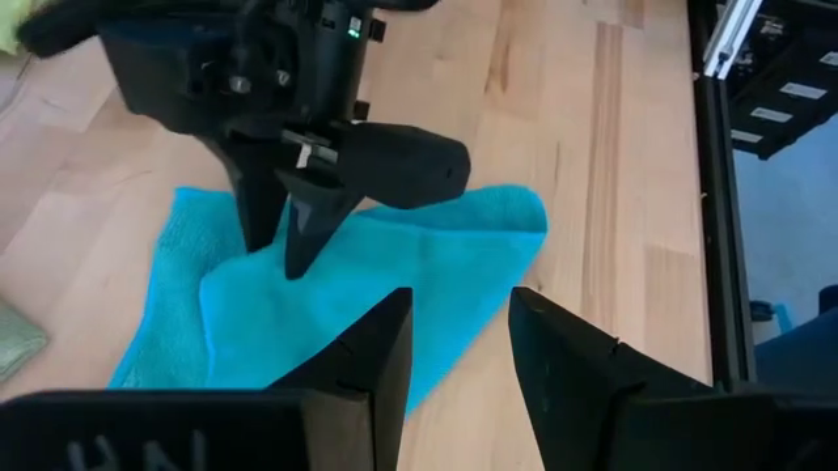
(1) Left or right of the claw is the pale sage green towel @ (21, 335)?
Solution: Left, judging by the image.
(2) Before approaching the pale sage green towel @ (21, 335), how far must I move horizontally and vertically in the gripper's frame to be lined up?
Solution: It's 9.5 in to the left and 3.1 in down in the gripper's frame.
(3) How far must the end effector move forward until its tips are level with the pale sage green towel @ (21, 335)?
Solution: About 4.4 in along the axis.
